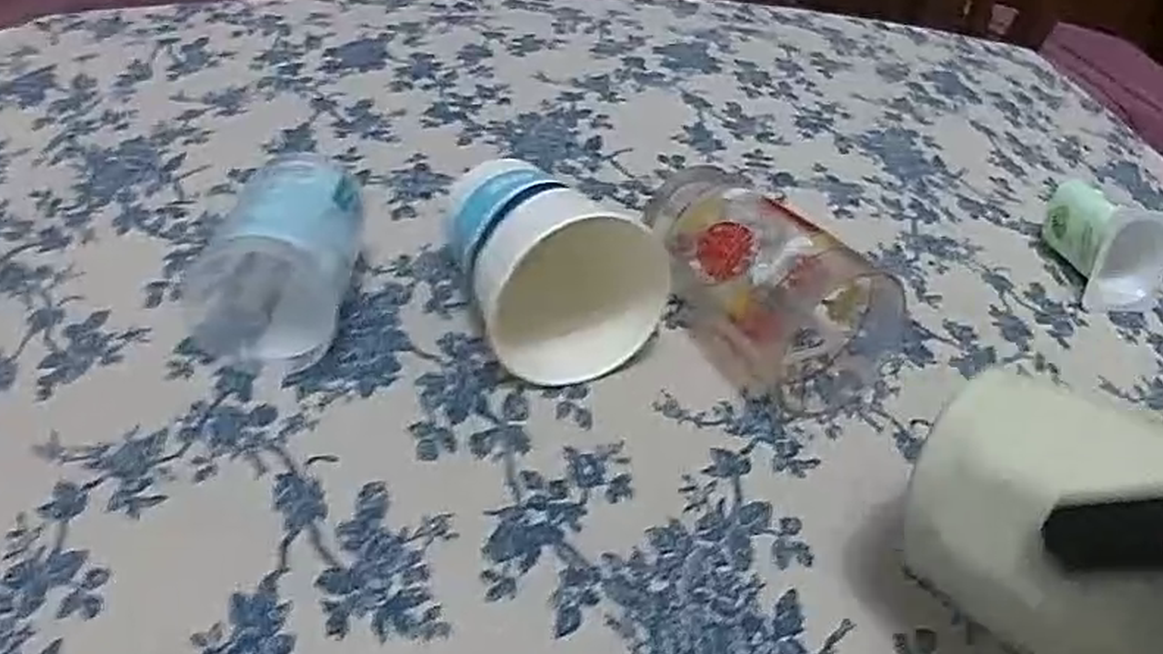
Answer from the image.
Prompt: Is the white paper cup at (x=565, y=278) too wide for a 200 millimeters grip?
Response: nope

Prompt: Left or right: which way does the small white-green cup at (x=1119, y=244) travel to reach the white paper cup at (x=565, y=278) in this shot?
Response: left

